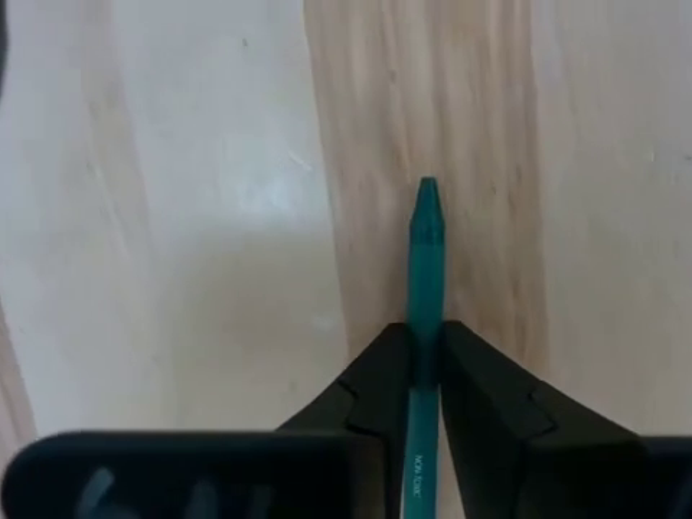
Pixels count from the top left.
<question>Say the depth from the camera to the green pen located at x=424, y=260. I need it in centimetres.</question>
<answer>9.6 centimetres.</answer>
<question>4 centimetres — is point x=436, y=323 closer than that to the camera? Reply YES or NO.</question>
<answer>NO.</answer>
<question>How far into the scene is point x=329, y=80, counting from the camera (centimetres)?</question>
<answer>9.7 centimetres.</answer>
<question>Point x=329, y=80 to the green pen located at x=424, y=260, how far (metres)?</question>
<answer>0.042 metres.</answer>
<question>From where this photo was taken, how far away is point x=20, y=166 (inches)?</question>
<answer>4.5 inches.</answer>
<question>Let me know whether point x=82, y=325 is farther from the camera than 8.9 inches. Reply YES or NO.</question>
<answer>NO.</answer>
